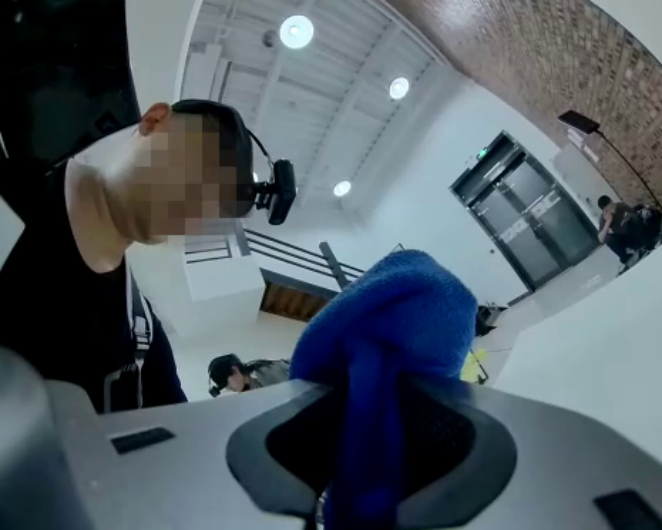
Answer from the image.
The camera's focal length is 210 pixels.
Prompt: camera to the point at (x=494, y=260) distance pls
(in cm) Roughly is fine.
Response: 420

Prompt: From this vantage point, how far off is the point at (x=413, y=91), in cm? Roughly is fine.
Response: 494

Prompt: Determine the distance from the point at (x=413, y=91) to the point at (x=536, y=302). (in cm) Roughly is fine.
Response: 641

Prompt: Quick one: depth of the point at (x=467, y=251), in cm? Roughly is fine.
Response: 474

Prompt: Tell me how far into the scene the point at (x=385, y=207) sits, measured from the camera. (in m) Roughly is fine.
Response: 6.76

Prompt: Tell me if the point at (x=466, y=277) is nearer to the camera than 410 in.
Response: Yes.

